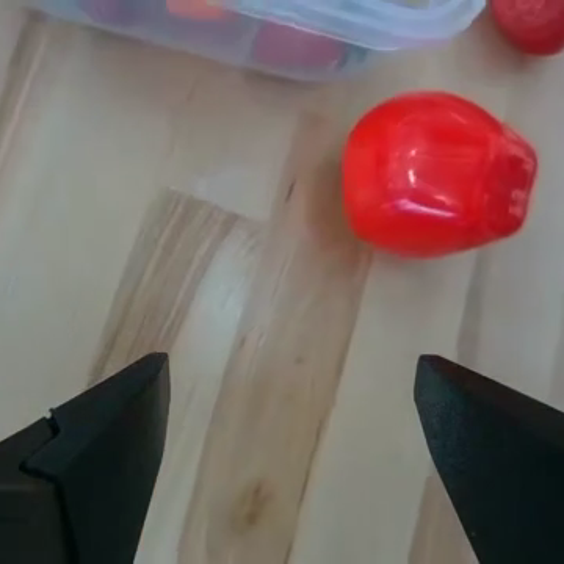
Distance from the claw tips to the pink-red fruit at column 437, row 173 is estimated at nine centimetres.
